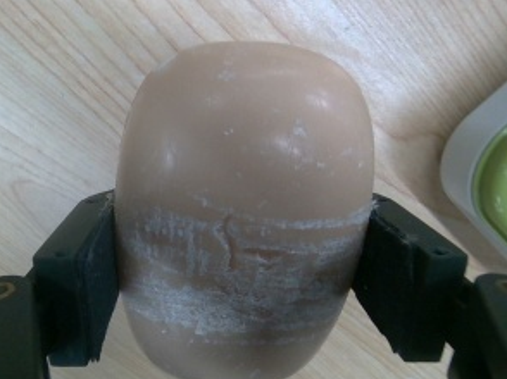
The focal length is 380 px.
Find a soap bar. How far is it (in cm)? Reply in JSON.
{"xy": [244, 183], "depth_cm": 6.8}
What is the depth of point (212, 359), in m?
0.084
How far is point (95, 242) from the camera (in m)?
0.074
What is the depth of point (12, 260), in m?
0.166
